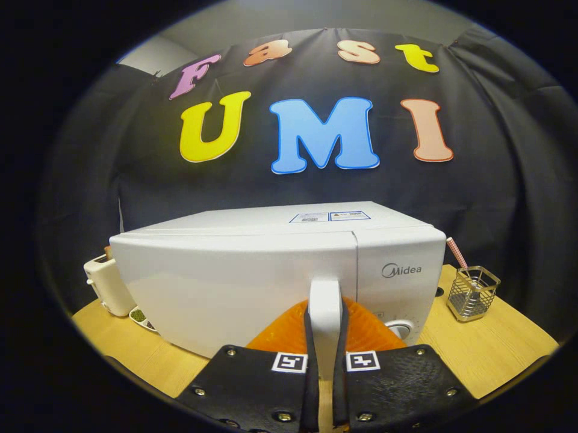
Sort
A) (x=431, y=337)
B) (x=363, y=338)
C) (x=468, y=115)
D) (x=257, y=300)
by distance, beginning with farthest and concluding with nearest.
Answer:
(x=468, y=115)
(x=431, y=337)
(x=257, y=300)
(x=363, y=338)

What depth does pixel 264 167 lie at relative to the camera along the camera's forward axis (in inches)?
24.55

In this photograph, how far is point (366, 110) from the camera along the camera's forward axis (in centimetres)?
53.5

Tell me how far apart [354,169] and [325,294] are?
525 millimetres

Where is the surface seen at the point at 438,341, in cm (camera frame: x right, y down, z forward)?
(23.3, 24.4, 18.9)

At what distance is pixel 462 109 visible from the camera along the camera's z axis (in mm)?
423

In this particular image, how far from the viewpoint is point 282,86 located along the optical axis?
586 mm

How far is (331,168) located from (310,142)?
0.118 meters

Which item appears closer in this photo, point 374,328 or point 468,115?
point 374,328

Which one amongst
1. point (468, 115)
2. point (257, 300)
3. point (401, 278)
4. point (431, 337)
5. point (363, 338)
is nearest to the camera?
point (363, 338)

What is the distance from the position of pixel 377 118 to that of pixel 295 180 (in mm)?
365

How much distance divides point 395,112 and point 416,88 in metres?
0.202

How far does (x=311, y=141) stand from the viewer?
0.583m

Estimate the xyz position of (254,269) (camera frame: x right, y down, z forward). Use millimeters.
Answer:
(-28, 48, 151)

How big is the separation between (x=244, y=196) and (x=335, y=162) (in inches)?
12.60

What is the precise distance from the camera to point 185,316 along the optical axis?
6.87 inches

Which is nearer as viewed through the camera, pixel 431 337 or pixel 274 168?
pixel 431 337

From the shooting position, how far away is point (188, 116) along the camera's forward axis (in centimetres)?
66.8

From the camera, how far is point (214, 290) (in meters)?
0.162

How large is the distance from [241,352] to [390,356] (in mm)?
70

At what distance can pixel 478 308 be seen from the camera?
192 mm

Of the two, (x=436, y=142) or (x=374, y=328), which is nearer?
(x=374, y=328)

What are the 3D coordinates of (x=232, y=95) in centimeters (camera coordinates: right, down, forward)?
(-25.5, -54.6, 62.5)
